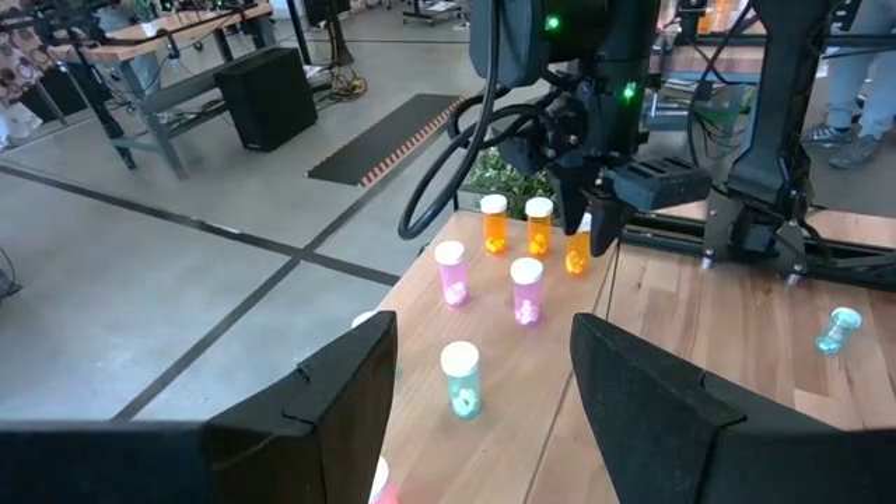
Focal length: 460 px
Do I correct left or right to get aligned with the medicine bottles?
Answer: right
Robot self-check: advance 200 millimetres in gripper direction; still short of the medicine bottles?
Answer: yes
